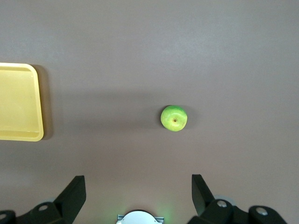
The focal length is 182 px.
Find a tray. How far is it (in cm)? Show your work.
Location: (18, 103)
Opposite edges: (21, 64), (21, 140)
Size in the image = 140 - 64 = 76 px
Actual size ~ 26.4 cm
Depth = focal length * actual size / size in the image = 182 * 26.4 / 76 = 63.2 cm
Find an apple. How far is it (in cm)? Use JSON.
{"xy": [174, 118], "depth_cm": 55.1}
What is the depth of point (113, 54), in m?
0.571
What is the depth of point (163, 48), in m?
0.558
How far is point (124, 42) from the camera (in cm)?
56.0
